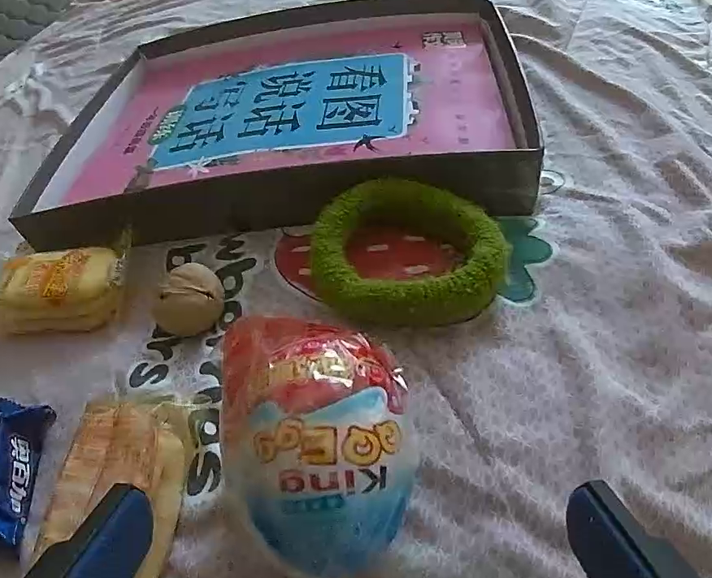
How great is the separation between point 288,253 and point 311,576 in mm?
149

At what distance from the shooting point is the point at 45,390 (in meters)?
0.199

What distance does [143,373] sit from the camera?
0.196 meters

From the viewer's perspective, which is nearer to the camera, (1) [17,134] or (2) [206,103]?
(2) [206,103]

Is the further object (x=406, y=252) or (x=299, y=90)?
(x=299, y=90)

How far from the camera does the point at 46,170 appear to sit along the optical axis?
28.9cm

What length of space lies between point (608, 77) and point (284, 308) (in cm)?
26.5

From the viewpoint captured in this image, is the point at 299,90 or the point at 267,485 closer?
the point at 267,485

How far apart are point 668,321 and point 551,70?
0.214m

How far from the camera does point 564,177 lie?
0.236 metres

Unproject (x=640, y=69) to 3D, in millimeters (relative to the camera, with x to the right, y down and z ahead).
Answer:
(206, -168, 298)

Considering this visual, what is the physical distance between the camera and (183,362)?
0.653ft

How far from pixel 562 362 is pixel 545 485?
47 mm

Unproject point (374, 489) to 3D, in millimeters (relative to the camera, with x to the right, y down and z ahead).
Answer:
(4, 47, 112)

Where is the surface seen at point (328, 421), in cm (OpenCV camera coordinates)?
(-0.6, 3.1, 11.4)

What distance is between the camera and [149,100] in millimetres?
369

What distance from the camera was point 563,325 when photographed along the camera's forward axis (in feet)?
0.577

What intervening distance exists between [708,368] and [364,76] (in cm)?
27.6

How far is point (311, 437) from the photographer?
4.42 inches

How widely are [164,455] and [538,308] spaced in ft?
0.479

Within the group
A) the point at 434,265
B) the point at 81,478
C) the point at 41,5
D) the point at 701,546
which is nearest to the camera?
the point at 701,546

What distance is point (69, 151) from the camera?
31.1 centimetres

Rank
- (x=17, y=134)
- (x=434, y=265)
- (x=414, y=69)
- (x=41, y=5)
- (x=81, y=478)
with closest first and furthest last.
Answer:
(x=81, y=478)
(x=434, y=265)
(x=414, y=69)
(x=17, y=134)
(x=41, y=5)
